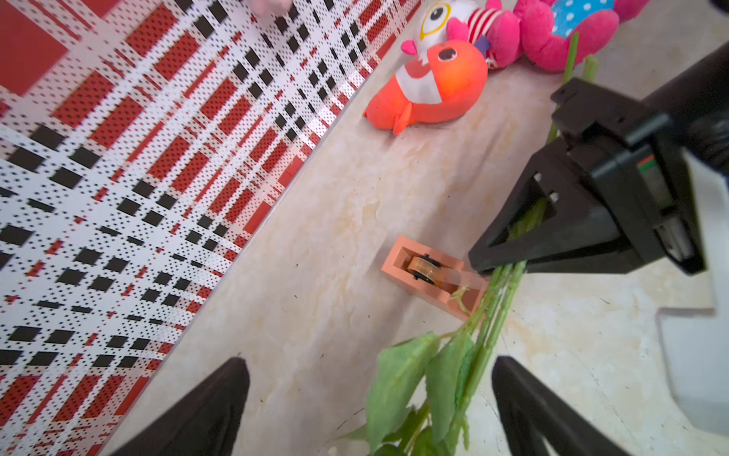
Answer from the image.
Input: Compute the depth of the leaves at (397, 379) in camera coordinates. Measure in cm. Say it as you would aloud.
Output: Thirteen centimetres.
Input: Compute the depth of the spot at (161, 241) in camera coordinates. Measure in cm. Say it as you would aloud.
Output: Forty-two centimetres.
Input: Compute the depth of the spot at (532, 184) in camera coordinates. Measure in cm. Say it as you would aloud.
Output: Sixteen centimetres.
